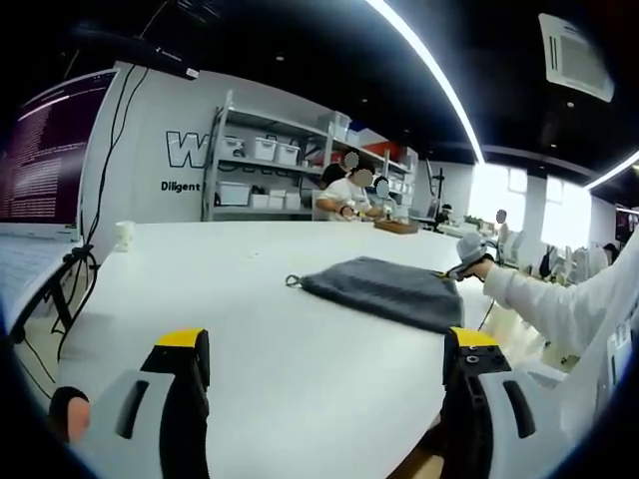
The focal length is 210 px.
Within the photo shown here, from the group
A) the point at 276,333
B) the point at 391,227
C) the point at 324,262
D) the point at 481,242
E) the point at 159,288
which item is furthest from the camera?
the point at 391,227

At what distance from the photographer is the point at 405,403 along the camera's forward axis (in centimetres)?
16.9

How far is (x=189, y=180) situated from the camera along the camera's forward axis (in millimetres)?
2187

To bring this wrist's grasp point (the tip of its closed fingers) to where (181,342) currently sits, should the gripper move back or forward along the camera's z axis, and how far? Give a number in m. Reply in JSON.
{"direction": "back", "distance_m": 0.045}

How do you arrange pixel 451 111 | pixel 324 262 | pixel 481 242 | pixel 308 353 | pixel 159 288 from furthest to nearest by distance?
pixel 451 111 > pixel 324 262 > pixel 481 242 > pixel 159 288 > pixel 308 353

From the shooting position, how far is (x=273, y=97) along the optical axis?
2.623 m

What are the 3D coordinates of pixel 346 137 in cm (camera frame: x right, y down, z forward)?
(37.4, -162.2, 308.7)

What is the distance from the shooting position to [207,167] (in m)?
2.283

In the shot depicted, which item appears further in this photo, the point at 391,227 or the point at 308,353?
the point at 391,227

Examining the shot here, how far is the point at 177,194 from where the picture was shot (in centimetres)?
211.3

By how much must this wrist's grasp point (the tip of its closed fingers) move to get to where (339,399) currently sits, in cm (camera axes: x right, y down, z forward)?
(2.0, 12.1, 5.4)

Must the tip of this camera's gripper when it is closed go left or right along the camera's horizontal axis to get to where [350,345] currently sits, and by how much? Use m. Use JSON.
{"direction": "right", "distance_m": 0.042}

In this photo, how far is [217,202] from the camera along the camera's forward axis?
2.251 m

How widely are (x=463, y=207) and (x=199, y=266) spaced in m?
6.389

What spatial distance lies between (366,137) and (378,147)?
0.490m

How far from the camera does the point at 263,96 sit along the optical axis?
2515 mm

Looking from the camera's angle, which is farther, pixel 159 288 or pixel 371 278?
pixel 371 278

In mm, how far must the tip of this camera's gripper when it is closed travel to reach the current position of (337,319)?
235

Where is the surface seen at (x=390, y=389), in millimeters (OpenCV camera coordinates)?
(79, 176, 192)

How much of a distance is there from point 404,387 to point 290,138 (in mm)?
3386

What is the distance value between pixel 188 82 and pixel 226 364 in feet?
10.119

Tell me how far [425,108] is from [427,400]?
409.9 cm

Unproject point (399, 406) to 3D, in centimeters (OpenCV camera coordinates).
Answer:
(8.3, 18.3, 16.5)

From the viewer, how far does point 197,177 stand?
7.377ft

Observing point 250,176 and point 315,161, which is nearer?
point 250,176

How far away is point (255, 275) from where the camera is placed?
0.473m

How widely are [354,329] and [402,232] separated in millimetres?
1291
